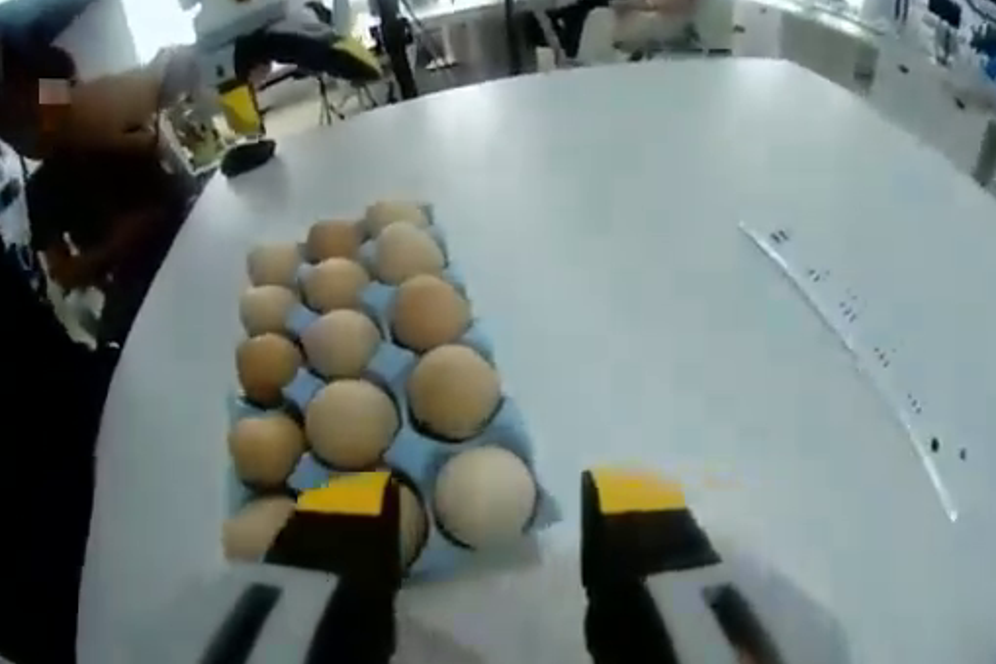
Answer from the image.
- true width of the pale brown egg located at (452, 384): 3.8 centimeters
